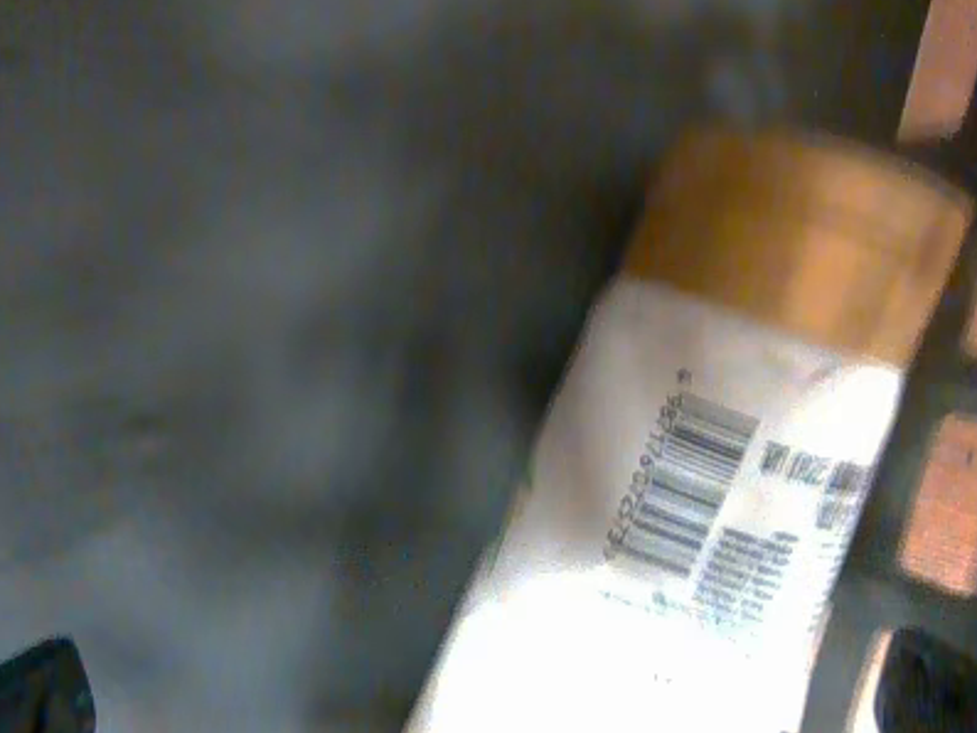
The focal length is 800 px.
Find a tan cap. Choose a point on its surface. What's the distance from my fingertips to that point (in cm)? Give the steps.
Where the fingertips would meet: pixel (483, 678), depth ≈ 9.5 cm
Tan cap: pixel (801, 229), depth ≈ 12.1 cm
Forward = object depth − fingertip depth = 12.1 − 9.5 = 2.6 cm
Right of the fingertips ≈ 4.8 cm
Down from the fingertips ≈ -5.9 cm
Straight-line distance = √(forward² + right² + down²) = √(2.6² + 4.8² + (-5.9)²) = 8.0 cm
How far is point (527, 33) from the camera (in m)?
0.168
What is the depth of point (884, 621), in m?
0.147
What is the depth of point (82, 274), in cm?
15.1
